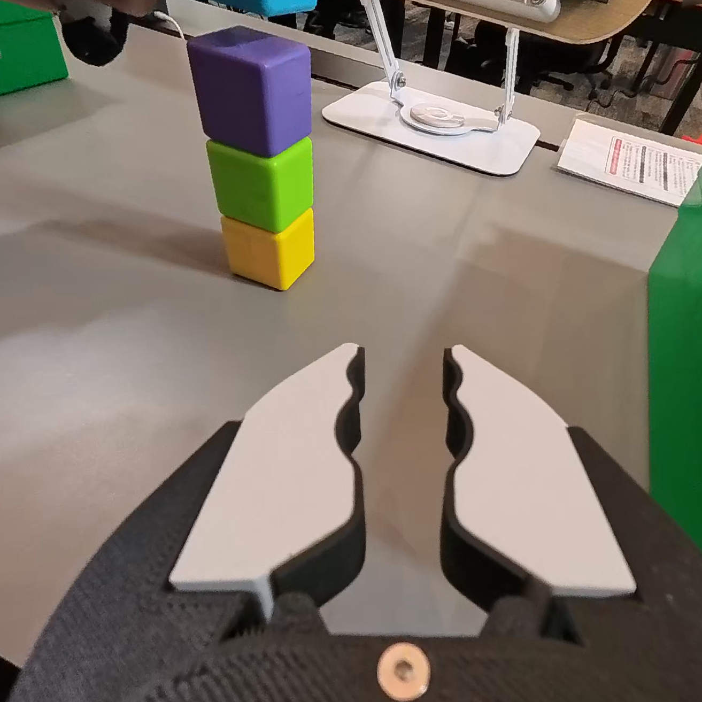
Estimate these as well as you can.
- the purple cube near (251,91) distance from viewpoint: 21.1 cm.
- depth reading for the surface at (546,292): 30.4 cm.
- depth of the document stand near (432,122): 47.9 cm.
